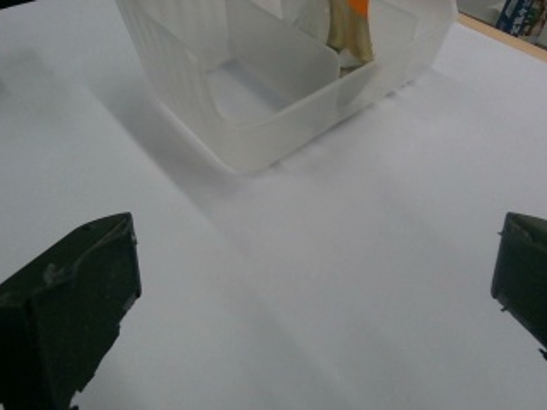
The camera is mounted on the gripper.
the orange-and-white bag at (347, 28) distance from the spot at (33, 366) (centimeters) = 23.9
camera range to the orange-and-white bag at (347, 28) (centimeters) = 23.4
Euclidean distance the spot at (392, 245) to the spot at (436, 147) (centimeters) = 9.4
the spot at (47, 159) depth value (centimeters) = 26.6
